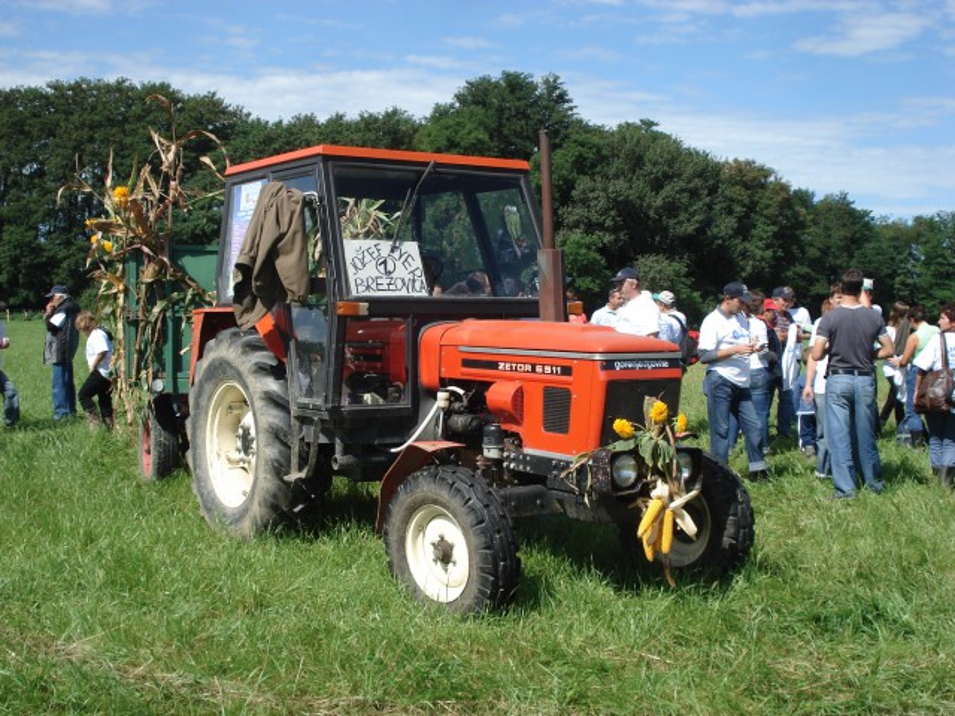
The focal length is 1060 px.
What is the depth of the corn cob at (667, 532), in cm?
496.7
